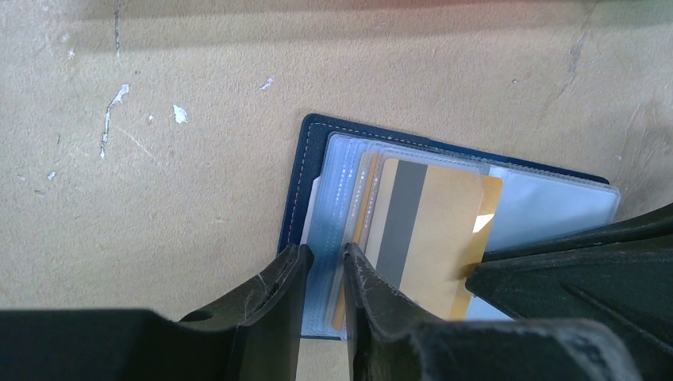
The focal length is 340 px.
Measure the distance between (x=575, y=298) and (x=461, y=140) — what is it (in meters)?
0.081

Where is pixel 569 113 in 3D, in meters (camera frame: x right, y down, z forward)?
(0.117, -0.041, 0.174)

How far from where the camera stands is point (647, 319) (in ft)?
0.389

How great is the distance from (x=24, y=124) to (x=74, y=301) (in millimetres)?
72

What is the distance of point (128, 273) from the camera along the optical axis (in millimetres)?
143

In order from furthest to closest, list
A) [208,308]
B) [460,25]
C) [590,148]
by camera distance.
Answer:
[590,148] → [460,25] → [208,308]

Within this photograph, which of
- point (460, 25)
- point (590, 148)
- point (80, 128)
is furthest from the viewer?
point (590, 148)

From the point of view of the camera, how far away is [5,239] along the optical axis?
131mm

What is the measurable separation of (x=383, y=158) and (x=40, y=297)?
152mm

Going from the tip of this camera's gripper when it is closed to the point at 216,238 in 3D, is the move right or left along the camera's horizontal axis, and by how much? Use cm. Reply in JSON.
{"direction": "left", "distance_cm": 4.7}

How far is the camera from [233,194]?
146 millimetres

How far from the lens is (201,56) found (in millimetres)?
133

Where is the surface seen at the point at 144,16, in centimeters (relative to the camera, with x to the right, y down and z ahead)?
(-7.4, -6.7, 12.7)

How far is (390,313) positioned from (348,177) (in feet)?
0.262

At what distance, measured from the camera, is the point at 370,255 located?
15.3 cm

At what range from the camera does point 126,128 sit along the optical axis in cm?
13.2

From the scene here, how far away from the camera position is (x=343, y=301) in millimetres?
158

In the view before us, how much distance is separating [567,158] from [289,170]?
14.5cm

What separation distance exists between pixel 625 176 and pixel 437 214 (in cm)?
12.4

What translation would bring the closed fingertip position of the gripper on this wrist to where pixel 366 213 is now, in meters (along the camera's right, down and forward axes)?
(0.018, -0.016, 0.001)

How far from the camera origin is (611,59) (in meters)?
0.173

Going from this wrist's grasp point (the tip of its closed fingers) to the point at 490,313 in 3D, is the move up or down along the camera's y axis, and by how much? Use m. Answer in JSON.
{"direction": "down", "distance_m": 0.033}

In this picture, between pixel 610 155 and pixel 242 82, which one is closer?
pixel 242 82

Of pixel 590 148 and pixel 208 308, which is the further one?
pixel 590 148

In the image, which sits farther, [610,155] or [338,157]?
[610,155]

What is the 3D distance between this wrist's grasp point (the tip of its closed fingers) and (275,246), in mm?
23

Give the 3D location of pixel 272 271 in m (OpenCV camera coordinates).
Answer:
(-0.021, 0.024, 0.105)
